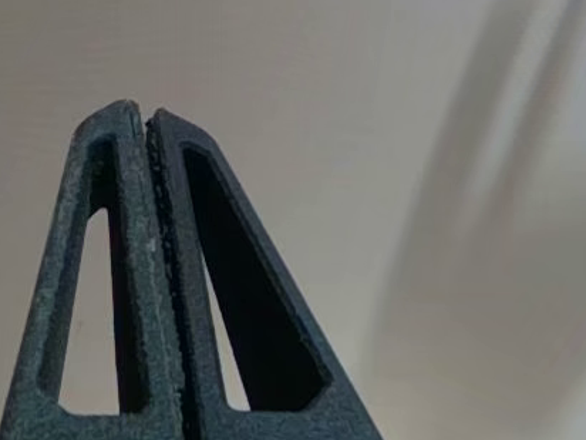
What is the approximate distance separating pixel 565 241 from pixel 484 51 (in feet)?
0.655

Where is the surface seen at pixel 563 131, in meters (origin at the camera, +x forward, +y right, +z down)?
(0.674, 0.173, -0.059)

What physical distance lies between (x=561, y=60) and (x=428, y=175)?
0.364 feet

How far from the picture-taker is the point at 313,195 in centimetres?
66.7

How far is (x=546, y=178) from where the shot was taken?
27.60 inches

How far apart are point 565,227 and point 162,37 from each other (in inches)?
13.65

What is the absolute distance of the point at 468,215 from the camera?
2.333 feet

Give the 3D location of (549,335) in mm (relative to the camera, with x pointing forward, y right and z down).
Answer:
(831, 200, 93)

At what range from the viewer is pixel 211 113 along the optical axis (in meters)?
0.601

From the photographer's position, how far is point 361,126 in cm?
63.3

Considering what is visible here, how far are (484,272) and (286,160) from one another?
0.204 m

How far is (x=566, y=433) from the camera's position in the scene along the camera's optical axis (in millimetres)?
943

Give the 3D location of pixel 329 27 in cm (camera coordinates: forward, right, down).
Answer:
(57.3, 1.9, -11.5)

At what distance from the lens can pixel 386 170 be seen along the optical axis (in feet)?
2.183

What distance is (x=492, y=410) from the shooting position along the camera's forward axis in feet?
2.939

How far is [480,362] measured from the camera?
840 mm
